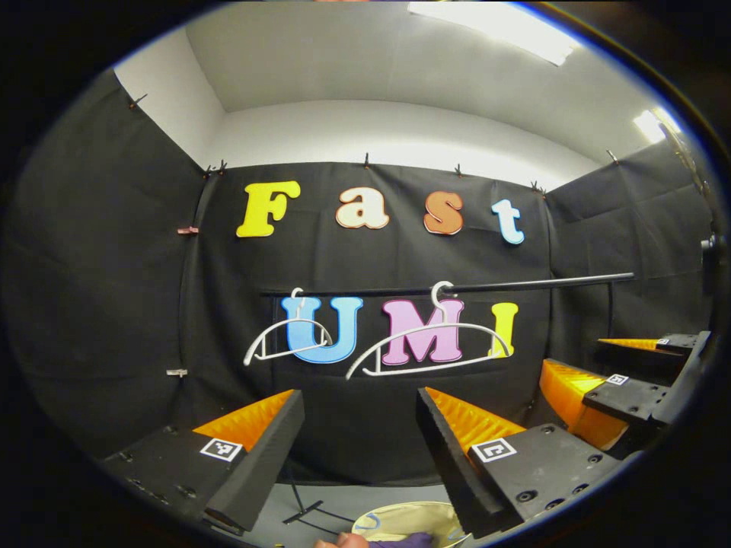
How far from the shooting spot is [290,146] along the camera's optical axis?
1261mm

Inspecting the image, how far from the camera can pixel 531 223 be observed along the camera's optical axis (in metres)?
0.89

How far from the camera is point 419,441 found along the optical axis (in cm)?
74.4

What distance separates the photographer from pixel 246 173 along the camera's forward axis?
3.306 feet

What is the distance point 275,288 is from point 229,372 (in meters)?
0.48

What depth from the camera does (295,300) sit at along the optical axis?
910mm

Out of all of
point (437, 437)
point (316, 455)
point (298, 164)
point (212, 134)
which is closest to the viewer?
point (437, 437)

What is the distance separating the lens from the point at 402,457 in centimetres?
73.5

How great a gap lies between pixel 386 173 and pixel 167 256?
41.79 inches

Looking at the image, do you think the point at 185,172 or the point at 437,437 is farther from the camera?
the point at 185,172

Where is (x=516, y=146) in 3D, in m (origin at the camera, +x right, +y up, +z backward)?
(1.183, 1.136, -1.384)

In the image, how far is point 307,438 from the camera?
80.5 centimetres

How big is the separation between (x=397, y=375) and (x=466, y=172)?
118.5 cm

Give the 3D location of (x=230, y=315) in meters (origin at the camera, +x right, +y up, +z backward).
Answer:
(-0.553, -0.191, -0.875)

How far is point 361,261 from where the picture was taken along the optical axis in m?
0.95

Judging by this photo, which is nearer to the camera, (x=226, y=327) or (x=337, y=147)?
(x=226, y=327)

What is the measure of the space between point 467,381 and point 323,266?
773 mm

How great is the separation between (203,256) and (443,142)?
1.62 metres

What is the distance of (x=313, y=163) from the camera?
3.435ft

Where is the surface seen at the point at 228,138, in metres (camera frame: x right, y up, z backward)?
(-1.032, 1.182, -1.365)

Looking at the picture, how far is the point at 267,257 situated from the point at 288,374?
1.807ft

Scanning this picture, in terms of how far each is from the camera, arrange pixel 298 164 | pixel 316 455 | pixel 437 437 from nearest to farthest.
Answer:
1. pixel 437 437
2. pixel 316 455
3. pixel 298 164
